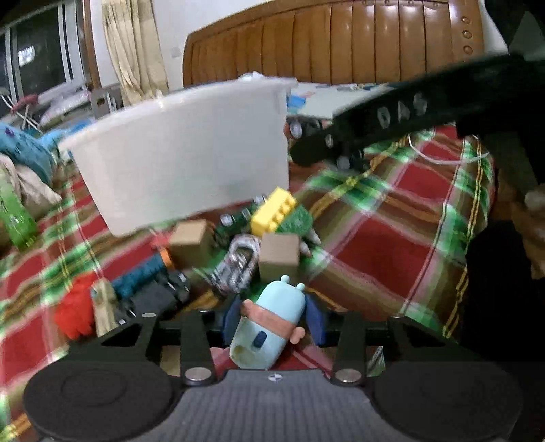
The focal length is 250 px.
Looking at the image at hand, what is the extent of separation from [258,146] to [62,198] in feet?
1.724

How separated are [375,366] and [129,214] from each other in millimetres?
284

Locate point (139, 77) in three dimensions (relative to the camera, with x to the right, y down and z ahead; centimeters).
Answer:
(-106.2, -130.8, 149.3)

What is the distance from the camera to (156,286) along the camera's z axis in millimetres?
178

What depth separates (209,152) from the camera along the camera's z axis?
0.809 feet

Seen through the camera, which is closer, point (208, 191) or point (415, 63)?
point (208, 191)

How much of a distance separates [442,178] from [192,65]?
1.653 m

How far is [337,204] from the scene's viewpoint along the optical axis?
262mm

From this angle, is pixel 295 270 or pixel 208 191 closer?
pixel 295 270

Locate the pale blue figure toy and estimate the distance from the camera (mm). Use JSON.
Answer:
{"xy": [269, 326], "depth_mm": 136}

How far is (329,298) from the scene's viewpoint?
182 millimetres

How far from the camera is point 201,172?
25.9 cm

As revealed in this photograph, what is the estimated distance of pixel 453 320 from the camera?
0.510 feet

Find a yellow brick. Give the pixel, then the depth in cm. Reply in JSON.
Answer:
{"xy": [273, 211], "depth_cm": 22.2}

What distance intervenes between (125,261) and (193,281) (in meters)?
0.090

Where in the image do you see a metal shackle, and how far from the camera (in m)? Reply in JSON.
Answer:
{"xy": [238, 262], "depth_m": 0.190}

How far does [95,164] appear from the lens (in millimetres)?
210

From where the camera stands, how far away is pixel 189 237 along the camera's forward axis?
19.9 centimetres

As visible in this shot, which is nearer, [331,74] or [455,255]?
[455,255]

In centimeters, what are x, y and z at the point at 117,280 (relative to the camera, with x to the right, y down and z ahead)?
(-12.8, 3.1, 17.9)
